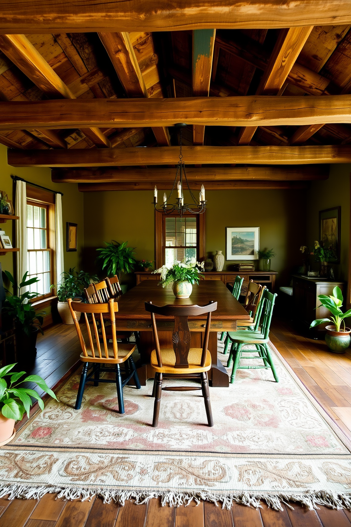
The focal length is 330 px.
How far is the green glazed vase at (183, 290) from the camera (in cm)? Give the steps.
Edges: (172, 289), (192, 289)
Physical size ≈ 20.9 cm
Size in the image = 192 − 172 = 20 px
Distance from the camera = focal length × physical size / size in the image = 330 × 20.9 / 20 = 344.8 cm
